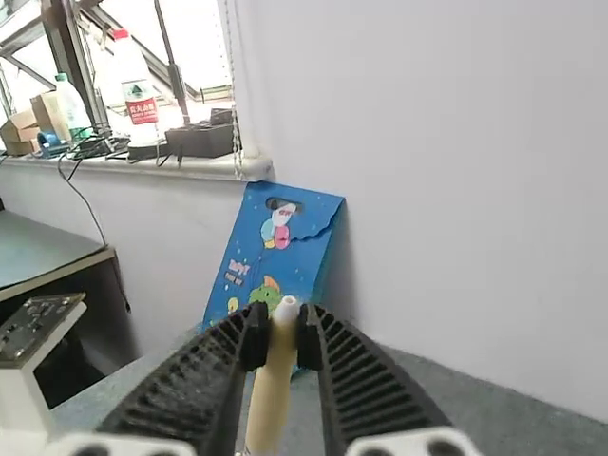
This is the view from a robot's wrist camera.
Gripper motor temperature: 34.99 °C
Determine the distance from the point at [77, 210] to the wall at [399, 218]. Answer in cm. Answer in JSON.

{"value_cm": 110.2}

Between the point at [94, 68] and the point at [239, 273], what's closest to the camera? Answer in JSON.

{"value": "point at [239, 273]"}

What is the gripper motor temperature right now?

The gripper motor temperature is 34.99 °C.

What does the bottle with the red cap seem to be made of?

It seems to be made of clear plastic.

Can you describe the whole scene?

Two dark gripper fingers reach in from the bottom of the view with a tan, white-tipped object between them. Behind them, a blue item with cartoon pictures leans against a white wall on a grey surface. On the left, bottles, boxes and cables sit on a windowsill above a desk or shelf.

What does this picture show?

A gripper holds a pale tan, rod-like object in a room with white walls, a cluttered windowsill and a blue cartoon-decorated bag or box.

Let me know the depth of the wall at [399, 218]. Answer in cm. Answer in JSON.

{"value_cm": 53.2}

